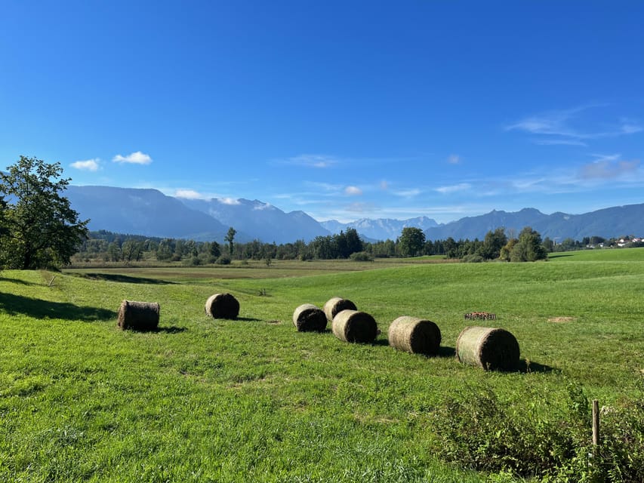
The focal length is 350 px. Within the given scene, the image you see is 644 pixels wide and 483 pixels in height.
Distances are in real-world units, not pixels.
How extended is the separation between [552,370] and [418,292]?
33468mm

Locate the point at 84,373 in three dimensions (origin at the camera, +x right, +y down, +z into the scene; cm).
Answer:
(-728, 407, 1083)

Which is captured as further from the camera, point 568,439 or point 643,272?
point 643,272

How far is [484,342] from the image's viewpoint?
520 inches

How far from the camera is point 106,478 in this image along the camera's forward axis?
5.94m

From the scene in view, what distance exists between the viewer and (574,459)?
17.6 feet

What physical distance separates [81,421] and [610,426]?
1047cm

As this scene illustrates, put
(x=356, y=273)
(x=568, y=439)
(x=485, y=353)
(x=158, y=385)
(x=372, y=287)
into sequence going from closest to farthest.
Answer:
(x=568, y=439)
(x=158, y=385)
(x=485, y=353)
(x=372, y=287)
(x=356, y=273)

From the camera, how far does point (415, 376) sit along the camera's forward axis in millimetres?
12289

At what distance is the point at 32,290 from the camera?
2666 centimetres

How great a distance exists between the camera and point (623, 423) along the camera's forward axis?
19.5 ft

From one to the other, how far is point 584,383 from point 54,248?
61.3 metres

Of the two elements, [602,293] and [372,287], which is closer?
[602,293]

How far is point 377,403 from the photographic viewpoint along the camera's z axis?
9688 mm

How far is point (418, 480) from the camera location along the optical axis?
19.9 ft

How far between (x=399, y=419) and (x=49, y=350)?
1249 cm

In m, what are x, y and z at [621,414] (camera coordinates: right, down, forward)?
(5.25, 3.03, 6.18)

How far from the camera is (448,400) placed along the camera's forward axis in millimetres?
7926

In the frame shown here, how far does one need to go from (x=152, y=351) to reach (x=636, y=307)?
3443 centimetres

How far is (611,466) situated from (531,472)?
1283 millimetres

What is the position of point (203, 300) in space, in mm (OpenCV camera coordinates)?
(-12171, 6085, 36219)

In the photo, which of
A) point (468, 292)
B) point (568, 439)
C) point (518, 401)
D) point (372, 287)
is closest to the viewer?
point (568, 439)

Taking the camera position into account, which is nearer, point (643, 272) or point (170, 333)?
point (170, 333)
